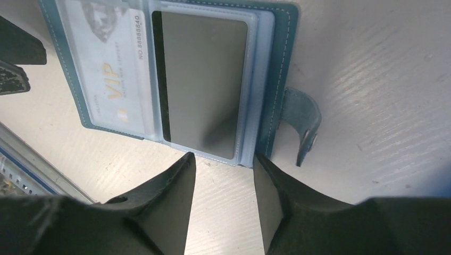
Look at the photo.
For the next grasp on the card holder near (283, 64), shift left or shift right? Answer: Right.
Is the silvery VIP card within a radius of 4 cm around the gripper fingertips? Reply YES or NO. Answer: NO.
